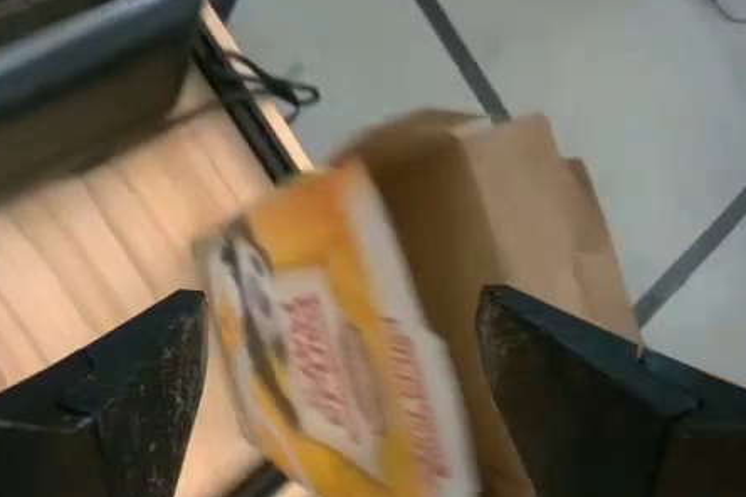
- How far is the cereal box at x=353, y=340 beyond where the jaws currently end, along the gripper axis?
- 99 mm.
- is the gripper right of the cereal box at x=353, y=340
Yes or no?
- No.
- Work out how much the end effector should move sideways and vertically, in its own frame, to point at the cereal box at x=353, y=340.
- 13 mm to the right / 77 mm down.
